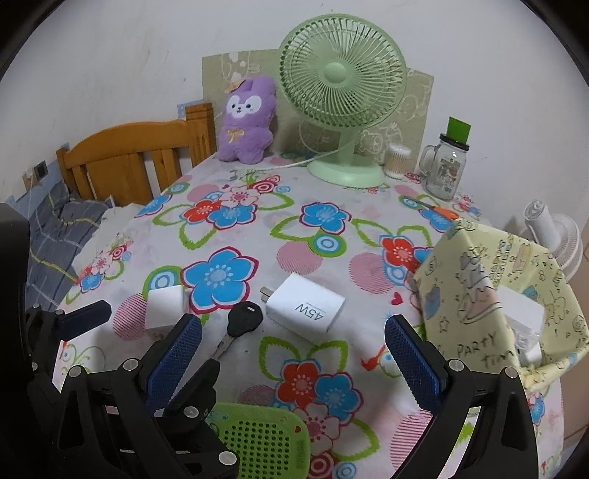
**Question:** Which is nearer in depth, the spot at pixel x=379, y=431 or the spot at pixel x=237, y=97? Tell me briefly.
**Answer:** The spot at pixel x=379, y=431 is in front.

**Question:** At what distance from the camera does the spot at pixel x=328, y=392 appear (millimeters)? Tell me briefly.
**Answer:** It's about 152 millimetres away.

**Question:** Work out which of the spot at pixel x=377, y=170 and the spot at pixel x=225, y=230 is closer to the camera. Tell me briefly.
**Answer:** The spot at pixel x=225, y=230.

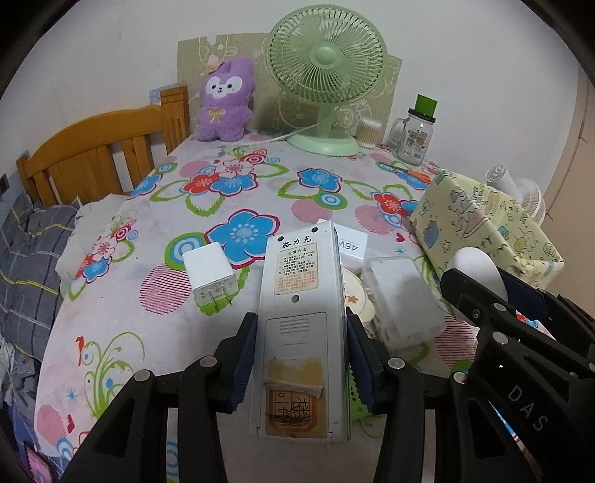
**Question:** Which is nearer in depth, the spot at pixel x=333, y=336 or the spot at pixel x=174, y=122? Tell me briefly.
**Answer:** The spot at pixel x=333, y=336 is in front.

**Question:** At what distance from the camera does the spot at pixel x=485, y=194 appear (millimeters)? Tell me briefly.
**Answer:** It's about 239 millimetres away.

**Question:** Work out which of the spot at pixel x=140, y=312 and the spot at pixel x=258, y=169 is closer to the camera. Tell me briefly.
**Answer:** The spot at pixel x=140, y=312.

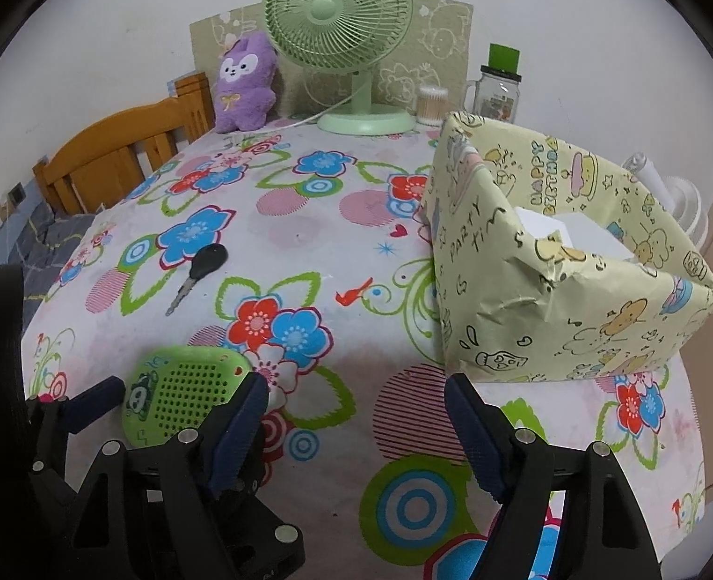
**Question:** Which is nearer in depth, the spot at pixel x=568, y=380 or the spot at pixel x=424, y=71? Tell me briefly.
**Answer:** The spot at pixel x=568, y=380 is in front.

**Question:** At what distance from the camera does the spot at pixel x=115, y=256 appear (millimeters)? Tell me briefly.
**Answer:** It's about 230 millimetres away.

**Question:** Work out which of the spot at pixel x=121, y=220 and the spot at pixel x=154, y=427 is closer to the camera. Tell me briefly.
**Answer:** The spot at pixel x=154, y=427.

